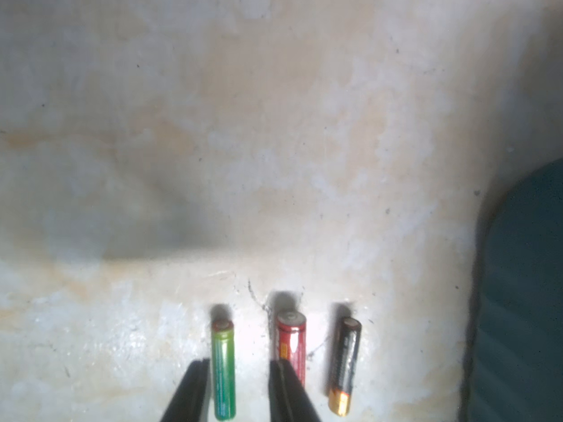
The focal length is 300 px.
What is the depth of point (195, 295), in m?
0.13
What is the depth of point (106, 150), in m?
0.12
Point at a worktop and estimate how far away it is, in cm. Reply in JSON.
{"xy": [60, 156], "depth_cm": 11.9}
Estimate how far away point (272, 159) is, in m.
0.13
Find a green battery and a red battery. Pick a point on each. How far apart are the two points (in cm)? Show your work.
Green battery: at (224, 372), depth ≈ 13.2 cm
Red battery: at (292, 336), depth ≈ 12.8 cm
Difference across the image ≈ 3.3 cm
Depth difference = 13.2 − 12.8 = 0.4 cm
Straight-line distance = √(difference across the image² + depth difference²) = √(3.3² + 0.4²) = 3.3 cm
